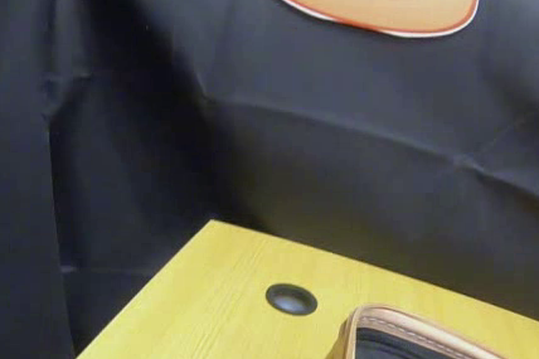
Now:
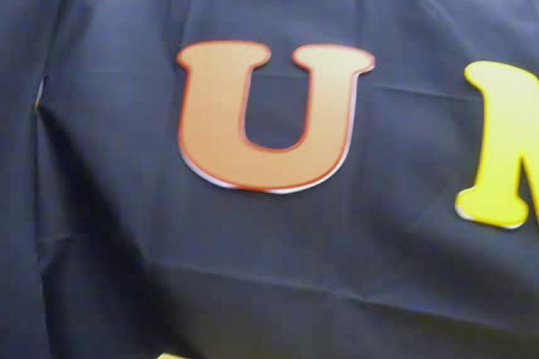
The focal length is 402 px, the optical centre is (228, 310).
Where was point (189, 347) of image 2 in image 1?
[247, 212]
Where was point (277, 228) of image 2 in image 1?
[388, 75]
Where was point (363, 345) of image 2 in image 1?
[475, 232]
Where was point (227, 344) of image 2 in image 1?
[299, 210]
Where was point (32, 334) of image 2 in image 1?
[32, 202]
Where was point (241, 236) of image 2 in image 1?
[340, 74]
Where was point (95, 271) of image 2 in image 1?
[123, 116]
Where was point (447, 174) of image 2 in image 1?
out of view
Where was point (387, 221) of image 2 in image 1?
[520, 89]
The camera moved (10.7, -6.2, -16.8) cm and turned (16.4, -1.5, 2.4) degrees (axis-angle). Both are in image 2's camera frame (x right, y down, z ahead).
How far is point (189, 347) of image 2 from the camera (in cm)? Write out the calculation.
Same point in image 1: (247, 212)
Lens distortion: too large to triangulate
Estimated depth ≈ 69.9 cm
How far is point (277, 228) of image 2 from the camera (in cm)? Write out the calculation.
Same point in image 1: (388, 75)
Lens distortion: too large to triangulate
Estimated depth ≈ 58.7 cm
